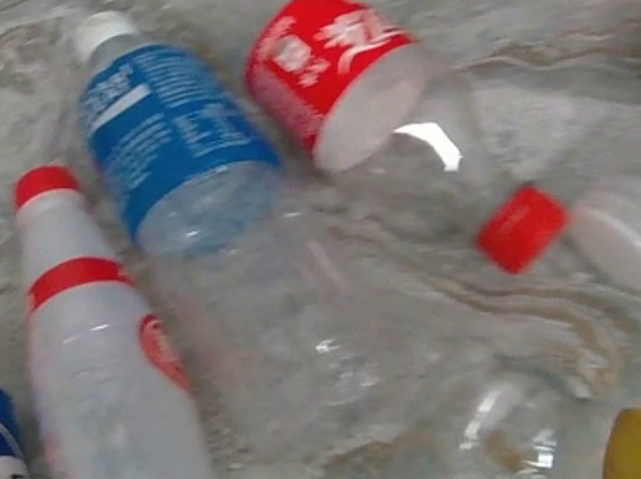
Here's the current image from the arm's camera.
Taking x to grow rightward, would the offset dx = x_object - x_centre for the white bottle near (117, 424) be negative or positive? negative
Suppose a robot must pull the blue-labelled bottle near (180, 142), not push it, so it lines up with the image centre. Which side of the blue-labelled bottle near (180, 142) should the gripper hold, left or right? right
